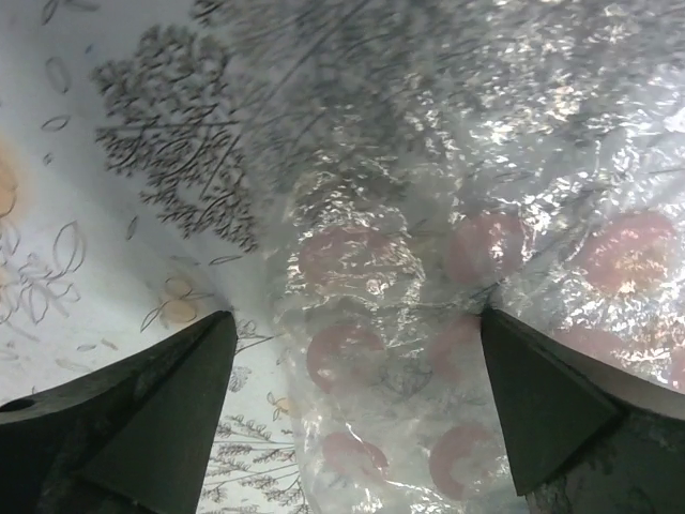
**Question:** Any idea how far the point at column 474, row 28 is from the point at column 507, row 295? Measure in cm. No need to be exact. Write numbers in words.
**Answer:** Eight centimetres

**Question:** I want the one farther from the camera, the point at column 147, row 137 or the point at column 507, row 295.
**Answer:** The point at column 507, row 295

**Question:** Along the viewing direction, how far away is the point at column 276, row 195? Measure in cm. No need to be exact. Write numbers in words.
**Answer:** Twelve centimetres

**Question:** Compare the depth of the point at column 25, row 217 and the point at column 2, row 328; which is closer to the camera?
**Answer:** The point at column 25, row 217

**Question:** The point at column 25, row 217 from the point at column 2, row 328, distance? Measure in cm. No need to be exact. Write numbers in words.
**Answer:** Five centimetres

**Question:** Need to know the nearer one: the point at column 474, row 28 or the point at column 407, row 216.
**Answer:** The point at column 474, row 28

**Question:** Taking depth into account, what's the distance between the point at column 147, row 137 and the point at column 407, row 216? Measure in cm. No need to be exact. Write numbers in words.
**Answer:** Seven centimetres

